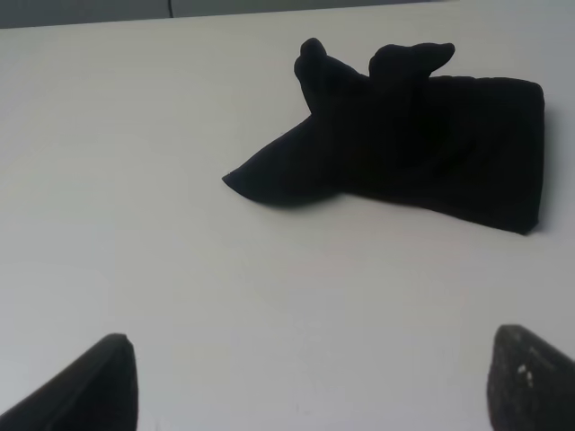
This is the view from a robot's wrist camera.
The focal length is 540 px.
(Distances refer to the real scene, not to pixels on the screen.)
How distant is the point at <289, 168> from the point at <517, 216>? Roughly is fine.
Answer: ~20 cm
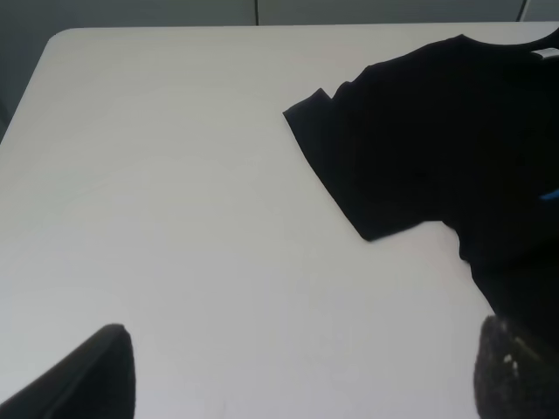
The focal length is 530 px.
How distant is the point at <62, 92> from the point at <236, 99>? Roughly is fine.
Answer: ~19 cm
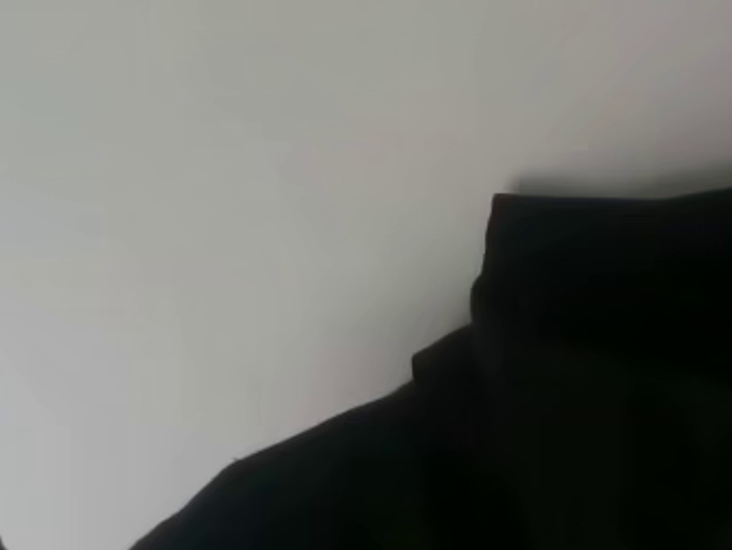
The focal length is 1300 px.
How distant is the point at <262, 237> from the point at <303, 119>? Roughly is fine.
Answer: ~3 cm
